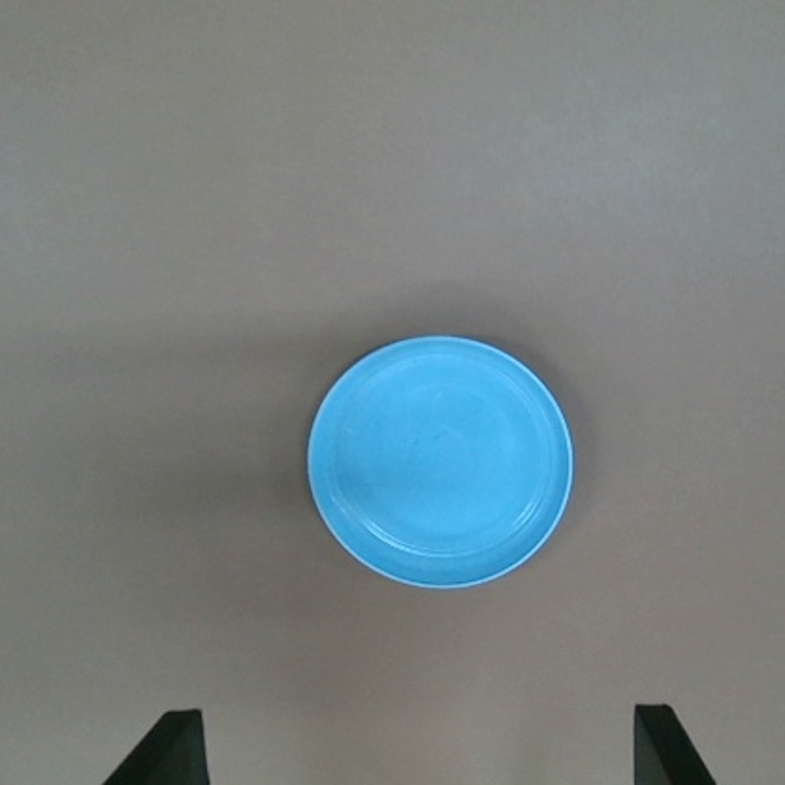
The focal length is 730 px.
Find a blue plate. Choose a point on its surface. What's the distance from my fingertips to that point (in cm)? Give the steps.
Where the fingertips would meet: at (419, 720), depth ≈ 16.4 cm
Blue plate: at (441, 464), depth ≈ 56.6 cm
Forward = object depth - fingertip depth = 56.6 - 16.4 = 40.2 cm
Right of the fingertips ≈ -0.9 cm
Down from the fingertips ≈ -5.3 cm
Distance = √(forward² + right² + down²) = √(40.2² + (-0.9)² + (-5.3)²) = 40.6 cm
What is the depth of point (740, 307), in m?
0.531
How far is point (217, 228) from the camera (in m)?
0.524
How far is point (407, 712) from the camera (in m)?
0.634
